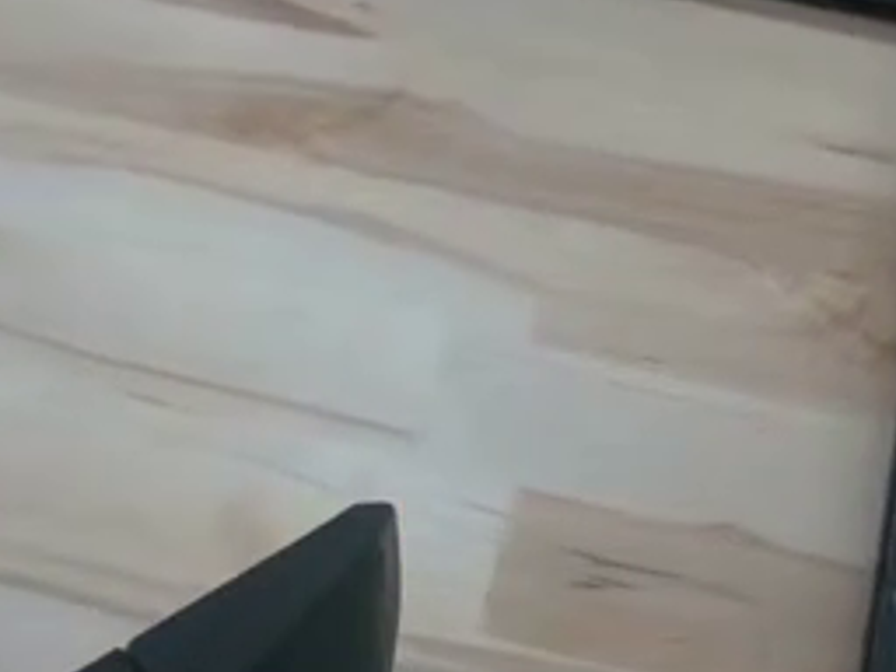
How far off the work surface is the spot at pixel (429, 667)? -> Its height is 0 centimeters.
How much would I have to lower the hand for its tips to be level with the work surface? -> The drop is 22 centimeters.
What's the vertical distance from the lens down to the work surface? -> The camera is at 33 centimeters.
